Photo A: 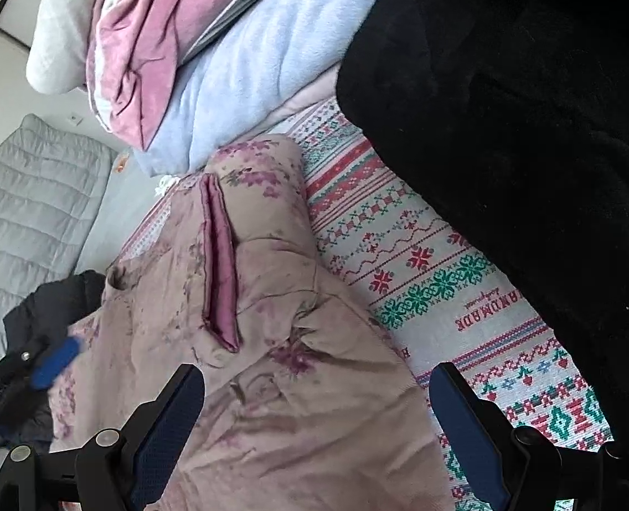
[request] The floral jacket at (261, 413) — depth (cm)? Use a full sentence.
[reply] The distance between the lens and the floral jacket at (261, 413) is 19.6 centimeters.
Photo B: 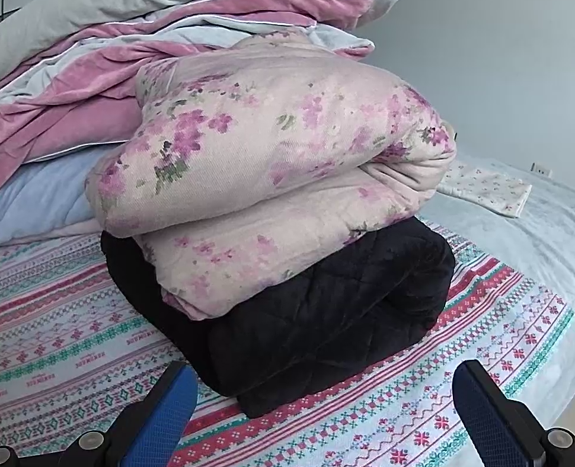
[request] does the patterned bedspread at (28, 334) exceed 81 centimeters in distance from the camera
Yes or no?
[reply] No
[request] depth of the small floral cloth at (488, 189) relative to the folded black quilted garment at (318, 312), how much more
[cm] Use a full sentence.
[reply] The range offset of the small floral cloth at (488, 189) beyond the folded black quilted garment at (318, 312) is 43.0 centimeters.
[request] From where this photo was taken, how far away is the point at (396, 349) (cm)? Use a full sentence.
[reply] The point at (396, 349) is at a depth of 33.6 centimeters.
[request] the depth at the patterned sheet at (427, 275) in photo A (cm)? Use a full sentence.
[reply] The patterned sheet at (427, 275) in photo A appears at a camera distance of 19.5 centimeters.
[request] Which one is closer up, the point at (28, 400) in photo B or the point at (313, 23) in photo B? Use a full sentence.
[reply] Between the point at (313, 23) in photo B and the point at (28, 400) in photo B, the nearer to the camera turns out to be the point at (28, 400) in photo B.
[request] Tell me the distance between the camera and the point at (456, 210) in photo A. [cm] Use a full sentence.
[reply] The camera depth at the point at (456, 210) in photo A is 17.2 centimeters.
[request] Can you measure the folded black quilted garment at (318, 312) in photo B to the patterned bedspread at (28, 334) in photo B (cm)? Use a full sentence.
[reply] The direct distance between the folded black quilted garment at (318, 312) in photo B and the patterned bedspread at (28, 334) in photo B works out to 40.4 centimeters.
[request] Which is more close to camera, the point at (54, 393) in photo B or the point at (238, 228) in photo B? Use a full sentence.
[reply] Looking at the point at (54, 393) in photo B and the point at (238, 228) in photo B, the camera sits closer to the point at (238, 228) in photo B.
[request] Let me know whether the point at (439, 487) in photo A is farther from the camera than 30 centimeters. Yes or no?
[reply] No
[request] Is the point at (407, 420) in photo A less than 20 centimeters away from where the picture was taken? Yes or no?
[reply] Yes
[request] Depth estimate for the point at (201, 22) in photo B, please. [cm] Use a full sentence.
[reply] The point at (201, 22) in photo B lies at roughly 45.1 centimeters from the camera.
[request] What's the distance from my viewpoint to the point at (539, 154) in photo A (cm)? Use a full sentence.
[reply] The point at (539, 154) in photo A has a depth from the camera of 11.5 centimeters.
